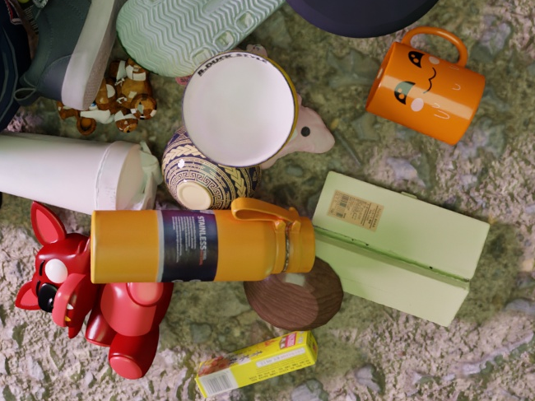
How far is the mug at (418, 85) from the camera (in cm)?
78.1
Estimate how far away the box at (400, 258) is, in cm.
84.3
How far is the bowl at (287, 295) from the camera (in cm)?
86.6
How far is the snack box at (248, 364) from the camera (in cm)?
90.6
